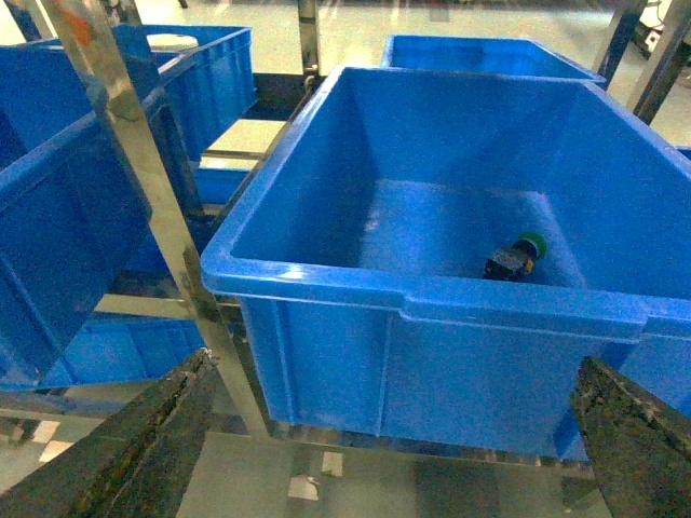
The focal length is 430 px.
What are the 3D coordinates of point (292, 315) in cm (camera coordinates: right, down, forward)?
(-3.6, 2.8, 26.0)

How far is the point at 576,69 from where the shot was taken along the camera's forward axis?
71.3 cm

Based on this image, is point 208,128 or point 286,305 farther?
point 208,128

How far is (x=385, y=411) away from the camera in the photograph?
0.315 metres

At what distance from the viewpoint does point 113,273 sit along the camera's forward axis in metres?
0.468

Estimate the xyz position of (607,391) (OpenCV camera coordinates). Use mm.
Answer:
(51, 25, 87)

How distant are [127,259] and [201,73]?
41.4cm

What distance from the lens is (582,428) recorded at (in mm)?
96

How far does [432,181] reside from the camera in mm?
695

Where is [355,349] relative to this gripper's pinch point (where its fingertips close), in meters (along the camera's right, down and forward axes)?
(-0.007, 0.027, 0.170)

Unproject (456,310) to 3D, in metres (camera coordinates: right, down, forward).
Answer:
(0.053, 0.021, 0.221)

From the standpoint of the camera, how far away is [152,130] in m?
0.322

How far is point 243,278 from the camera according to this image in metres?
0.238

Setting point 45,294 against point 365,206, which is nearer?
point 45,294

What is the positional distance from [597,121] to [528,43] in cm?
52.9

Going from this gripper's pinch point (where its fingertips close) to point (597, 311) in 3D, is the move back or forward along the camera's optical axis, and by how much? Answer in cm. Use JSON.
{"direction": "forward", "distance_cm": 11.7}

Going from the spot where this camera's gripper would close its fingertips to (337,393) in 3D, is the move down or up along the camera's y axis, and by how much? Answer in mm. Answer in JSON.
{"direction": "down", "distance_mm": 66}

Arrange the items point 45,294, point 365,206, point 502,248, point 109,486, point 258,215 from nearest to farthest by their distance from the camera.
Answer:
point 109,486 < point 258,215 < point 45,294 < point 502,248 < point 365,206

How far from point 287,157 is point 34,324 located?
0.252 m

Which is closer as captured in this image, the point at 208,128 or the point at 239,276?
the point at 239,276

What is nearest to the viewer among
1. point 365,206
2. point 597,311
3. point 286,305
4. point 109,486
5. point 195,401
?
point 109,486

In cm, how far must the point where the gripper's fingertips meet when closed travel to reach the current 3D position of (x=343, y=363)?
18.7

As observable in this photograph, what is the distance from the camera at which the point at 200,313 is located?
0.494m

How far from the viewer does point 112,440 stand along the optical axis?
0.069 m

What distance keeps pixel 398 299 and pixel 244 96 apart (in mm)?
879

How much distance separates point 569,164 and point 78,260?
0.606 meters

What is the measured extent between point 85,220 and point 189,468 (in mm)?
401
